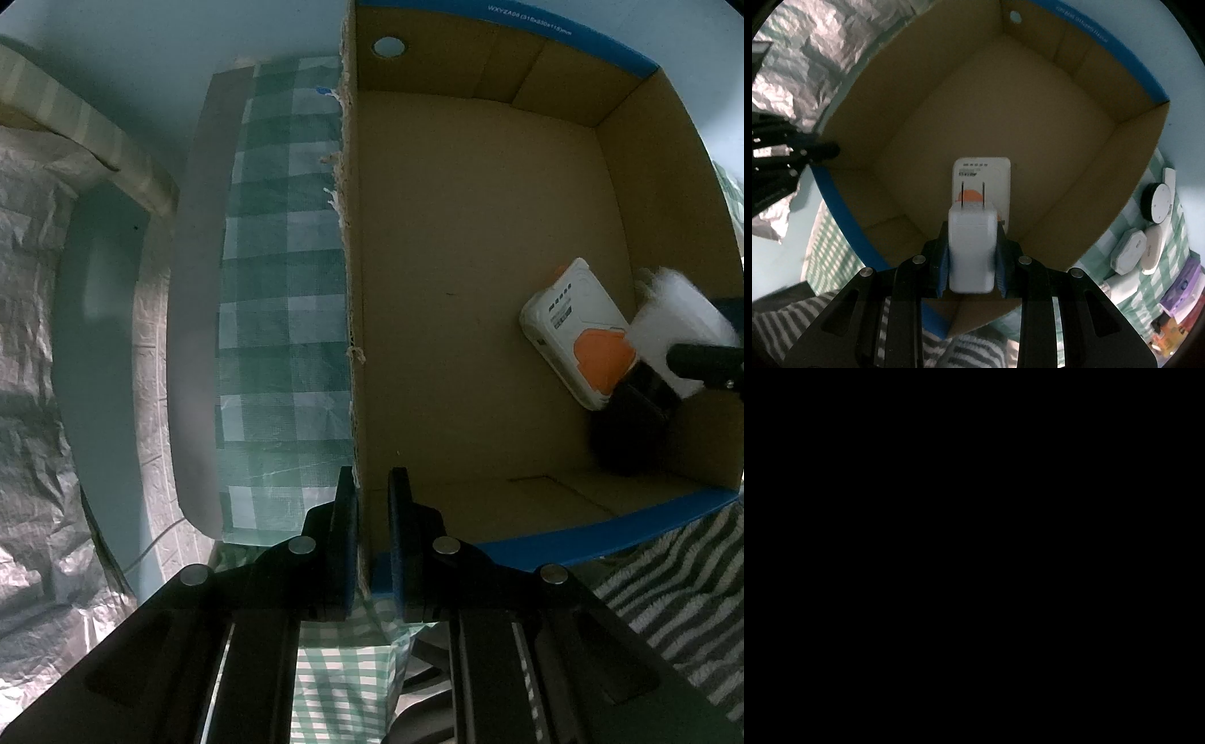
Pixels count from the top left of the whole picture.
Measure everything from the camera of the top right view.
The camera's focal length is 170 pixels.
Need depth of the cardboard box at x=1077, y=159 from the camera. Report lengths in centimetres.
18.5 centimeters
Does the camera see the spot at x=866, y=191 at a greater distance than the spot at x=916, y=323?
yes
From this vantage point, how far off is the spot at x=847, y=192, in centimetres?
16.0 centimeters
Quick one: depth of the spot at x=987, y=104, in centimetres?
20.3 centimeters
